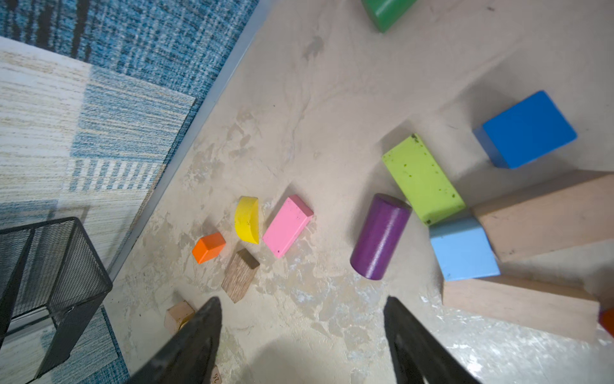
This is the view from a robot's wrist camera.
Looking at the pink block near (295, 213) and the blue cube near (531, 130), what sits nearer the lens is the blue cube.
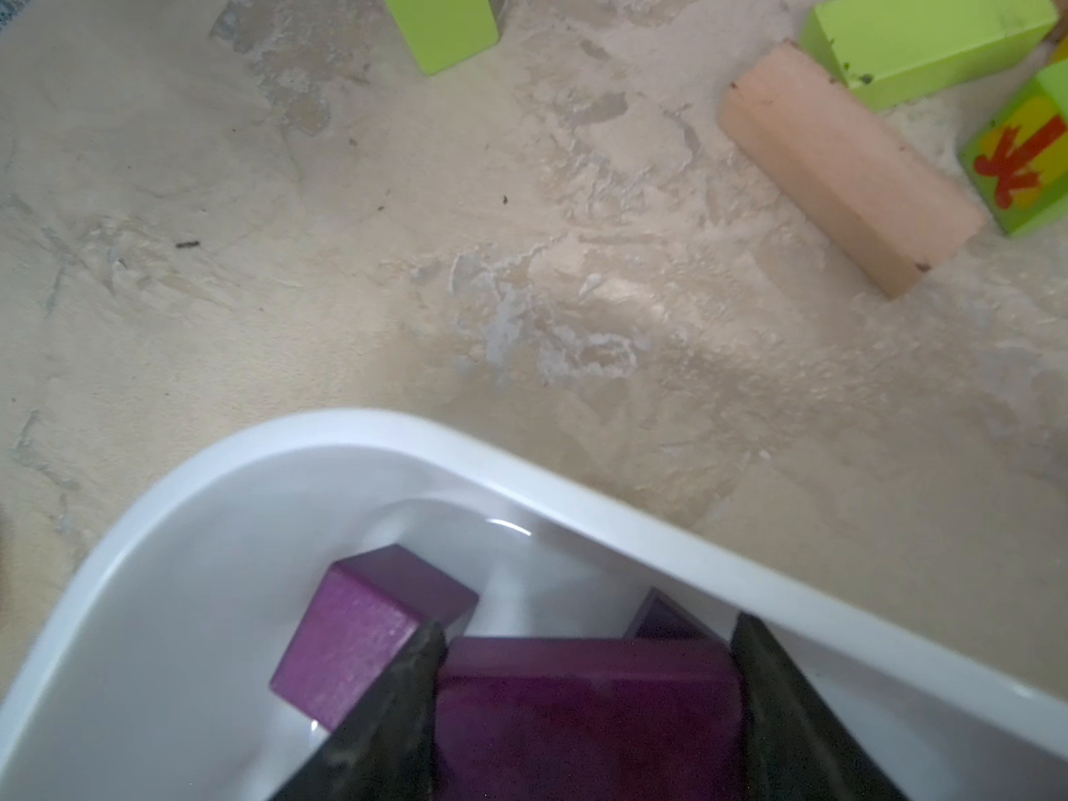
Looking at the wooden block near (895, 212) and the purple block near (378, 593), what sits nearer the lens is the purple block.
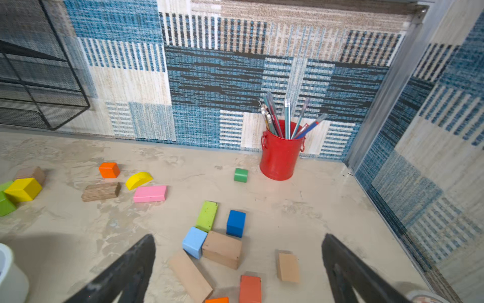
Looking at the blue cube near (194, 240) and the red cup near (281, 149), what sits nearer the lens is the blue cube.
